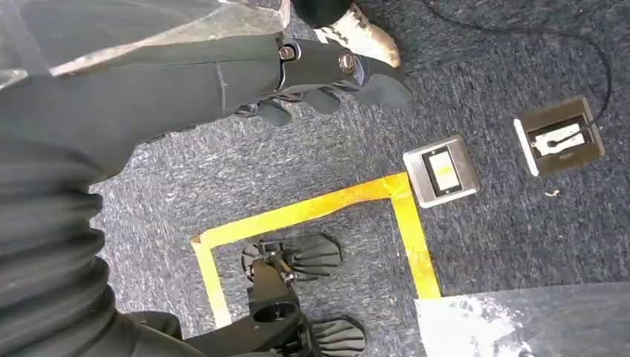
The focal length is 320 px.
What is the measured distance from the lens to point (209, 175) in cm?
74.7

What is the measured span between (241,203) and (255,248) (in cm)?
10.6

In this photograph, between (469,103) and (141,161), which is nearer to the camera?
(469,103)

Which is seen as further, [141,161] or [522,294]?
[141,161]

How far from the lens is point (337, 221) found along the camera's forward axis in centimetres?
67.3

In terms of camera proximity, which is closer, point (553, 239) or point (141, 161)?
point (553, 239)

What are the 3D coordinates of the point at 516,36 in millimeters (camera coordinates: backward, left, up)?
(-562, -350, 257)

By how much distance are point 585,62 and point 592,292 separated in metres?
0.41

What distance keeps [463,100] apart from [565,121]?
0.568 feet

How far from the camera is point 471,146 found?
59.4cm

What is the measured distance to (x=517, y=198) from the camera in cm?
58.1

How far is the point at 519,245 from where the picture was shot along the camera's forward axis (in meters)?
0.59

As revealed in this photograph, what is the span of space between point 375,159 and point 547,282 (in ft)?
1.28

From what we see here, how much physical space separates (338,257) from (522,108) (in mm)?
450

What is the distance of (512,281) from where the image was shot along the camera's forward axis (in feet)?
1.95

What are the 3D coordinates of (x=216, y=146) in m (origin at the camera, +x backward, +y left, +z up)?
(-0.736, 0.241, 0.079)

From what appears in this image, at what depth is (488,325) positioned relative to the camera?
611mm

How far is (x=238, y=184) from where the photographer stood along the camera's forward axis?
0.73 metres

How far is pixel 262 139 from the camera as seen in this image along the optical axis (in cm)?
70.5

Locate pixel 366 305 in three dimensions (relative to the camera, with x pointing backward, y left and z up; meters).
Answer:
(-0.671, -0.097, -0.264)

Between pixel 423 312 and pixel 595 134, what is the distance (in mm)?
447
